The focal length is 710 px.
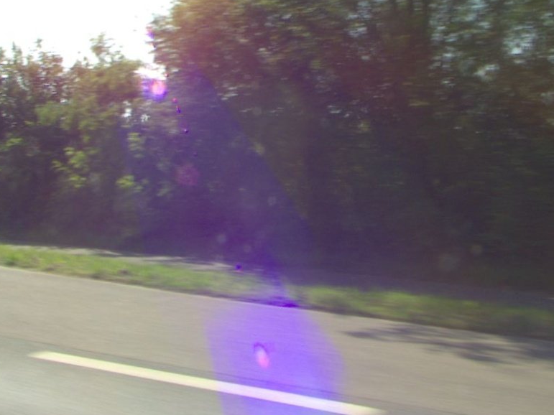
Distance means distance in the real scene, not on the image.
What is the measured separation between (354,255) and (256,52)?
4543 mm

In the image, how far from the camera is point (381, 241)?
45.7 ft

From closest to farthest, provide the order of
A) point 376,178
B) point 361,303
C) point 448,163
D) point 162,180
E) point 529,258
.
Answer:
point 361,303 < point 529,258 < point 448,163 < point 376,178 < point 162,180

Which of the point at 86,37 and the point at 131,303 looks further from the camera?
the point at 86,37

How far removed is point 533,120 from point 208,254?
7074 millimetres

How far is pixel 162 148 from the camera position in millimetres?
18421

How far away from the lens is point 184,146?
1763 cm

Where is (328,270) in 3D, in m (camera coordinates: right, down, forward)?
(0.94, 1.15, 13.77)

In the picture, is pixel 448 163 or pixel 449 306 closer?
pixel 449 306

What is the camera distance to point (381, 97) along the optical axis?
13.6 meters

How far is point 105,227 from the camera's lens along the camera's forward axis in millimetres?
18793

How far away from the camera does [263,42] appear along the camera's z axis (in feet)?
54.4

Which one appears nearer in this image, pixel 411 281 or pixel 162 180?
pixel 411 281

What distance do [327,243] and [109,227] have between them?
21.9ft

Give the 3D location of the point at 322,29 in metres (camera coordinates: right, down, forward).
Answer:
(0.86, -3.32, 13.70)

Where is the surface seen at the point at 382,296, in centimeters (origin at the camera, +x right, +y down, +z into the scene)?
(143, 118, 1005)

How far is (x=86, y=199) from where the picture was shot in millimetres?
19047

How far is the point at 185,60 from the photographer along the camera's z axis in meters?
16.4

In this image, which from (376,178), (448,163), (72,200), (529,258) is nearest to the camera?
(529,258)

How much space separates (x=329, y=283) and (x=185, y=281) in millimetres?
2447

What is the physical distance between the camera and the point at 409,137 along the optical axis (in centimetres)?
1393

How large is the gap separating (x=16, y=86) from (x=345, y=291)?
16.6 m

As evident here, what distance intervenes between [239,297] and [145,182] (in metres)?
8.41
